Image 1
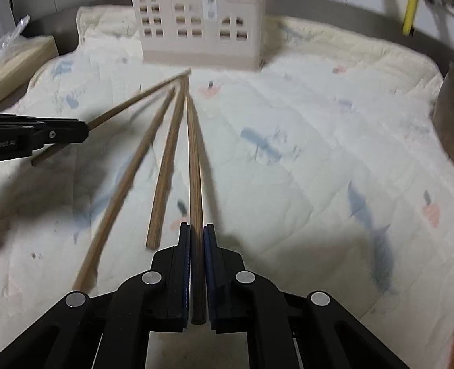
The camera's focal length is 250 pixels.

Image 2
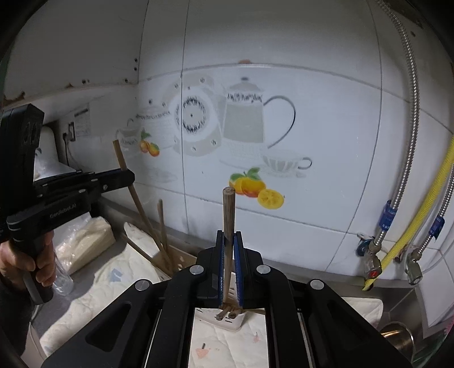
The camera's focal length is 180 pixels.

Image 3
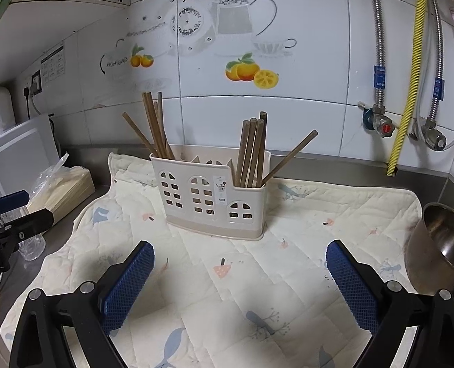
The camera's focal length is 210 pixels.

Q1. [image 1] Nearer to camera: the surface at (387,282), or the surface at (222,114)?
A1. the surface at (387,282)

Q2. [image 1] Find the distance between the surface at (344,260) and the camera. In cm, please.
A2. The camera is 14.2 centimeters from the surface at (344,260).

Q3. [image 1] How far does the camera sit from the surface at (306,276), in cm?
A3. Looks like 13.6 centimeters.

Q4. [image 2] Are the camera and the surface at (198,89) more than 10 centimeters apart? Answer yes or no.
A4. yes

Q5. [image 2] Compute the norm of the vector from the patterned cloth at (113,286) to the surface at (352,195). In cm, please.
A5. Approximately 56.9 centimeters.

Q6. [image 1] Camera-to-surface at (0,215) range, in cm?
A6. Depth: 14.9 centimeters.

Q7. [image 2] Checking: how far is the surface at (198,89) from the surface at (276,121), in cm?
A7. Somewhere around 14.0 centimeters.

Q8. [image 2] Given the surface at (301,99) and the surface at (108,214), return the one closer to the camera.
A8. Going with the surface at (301,99).

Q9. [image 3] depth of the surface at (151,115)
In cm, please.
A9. Close to 29.9 centimeters.

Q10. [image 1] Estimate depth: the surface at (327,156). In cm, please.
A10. 20.5 centimeters from the camera.

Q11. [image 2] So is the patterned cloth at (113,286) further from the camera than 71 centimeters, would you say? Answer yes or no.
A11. no

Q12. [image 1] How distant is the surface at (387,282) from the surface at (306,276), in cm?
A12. Roughly 6.3 centimeters.

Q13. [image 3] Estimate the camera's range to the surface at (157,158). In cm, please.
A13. 33.4 centimeters from the camera.

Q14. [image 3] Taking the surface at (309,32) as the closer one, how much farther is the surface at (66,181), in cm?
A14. About 18.2 centimeters further away.

